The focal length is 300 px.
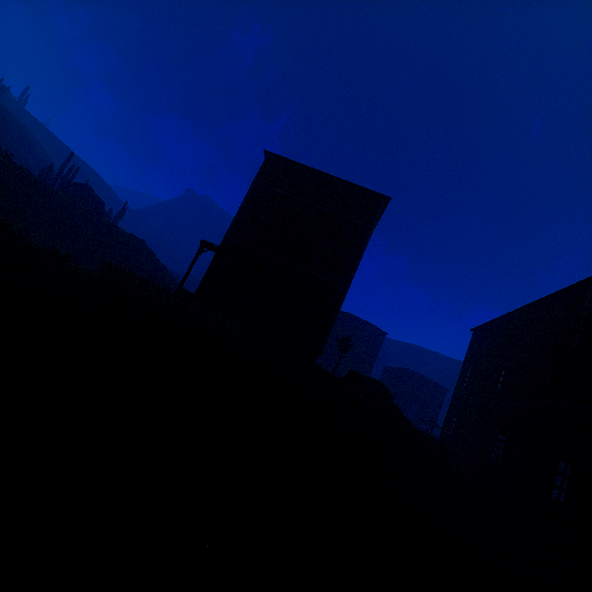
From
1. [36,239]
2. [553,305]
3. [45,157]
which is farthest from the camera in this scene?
[45,157]

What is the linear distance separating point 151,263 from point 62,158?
66.8 m

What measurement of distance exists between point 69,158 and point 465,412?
50433 millimetres

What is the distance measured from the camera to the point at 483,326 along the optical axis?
24.6m

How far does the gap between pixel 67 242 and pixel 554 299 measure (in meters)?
34.4

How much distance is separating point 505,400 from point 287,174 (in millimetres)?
18528

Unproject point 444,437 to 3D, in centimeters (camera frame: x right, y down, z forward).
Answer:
(1189, 1130, 2370)

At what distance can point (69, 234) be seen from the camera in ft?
83.6

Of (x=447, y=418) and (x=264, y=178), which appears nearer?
(x=264, y=178)

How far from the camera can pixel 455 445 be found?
21.0 meters

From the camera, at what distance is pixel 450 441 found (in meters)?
22.1

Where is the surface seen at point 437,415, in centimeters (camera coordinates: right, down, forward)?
(2126, 1793, 4431)

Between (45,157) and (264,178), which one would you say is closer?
(264,178)

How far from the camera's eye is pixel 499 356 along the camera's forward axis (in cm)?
1972

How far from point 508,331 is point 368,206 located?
12635mm

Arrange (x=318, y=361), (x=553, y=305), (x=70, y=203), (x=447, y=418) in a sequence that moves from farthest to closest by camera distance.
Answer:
(x=318, y=361) → (x=70, y=203) → (x=447, y=418) → (x=553, y=305)

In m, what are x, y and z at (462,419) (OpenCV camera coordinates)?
(12.12, 9.02, 21.61)

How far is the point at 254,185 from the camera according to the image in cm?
1858

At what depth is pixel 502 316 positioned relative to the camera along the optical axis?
21062 millimetres

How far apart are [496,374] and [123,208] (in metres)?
50.8

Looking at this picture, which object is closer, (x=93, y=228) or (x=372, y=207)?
(x=372, y=207)

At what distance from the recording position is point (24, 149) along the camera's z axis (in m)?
47.3

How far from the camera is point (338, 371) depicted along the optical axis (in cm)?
4309
